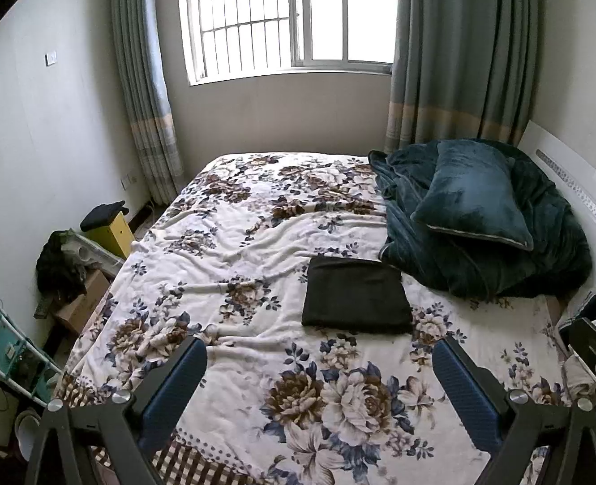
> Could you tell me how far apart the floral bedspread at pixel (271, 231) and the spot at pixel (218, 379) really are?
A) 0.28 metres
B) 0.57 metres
B)
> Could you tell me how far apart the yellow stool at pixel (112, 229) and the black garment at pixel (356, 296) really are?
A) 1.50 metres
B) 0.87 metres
A)
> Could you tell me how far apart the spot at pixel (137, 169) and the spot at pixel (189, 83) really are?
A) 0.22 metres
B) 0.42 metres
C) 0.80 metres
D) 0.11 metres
C)
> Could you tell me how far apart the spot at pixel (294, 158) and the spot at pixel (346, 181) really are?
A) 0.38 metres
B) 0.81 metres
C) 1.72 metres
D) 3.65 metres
A)
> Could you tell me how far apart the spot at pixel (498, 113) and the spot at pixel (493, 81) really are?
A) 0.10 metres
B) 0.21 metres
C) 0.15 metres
B)
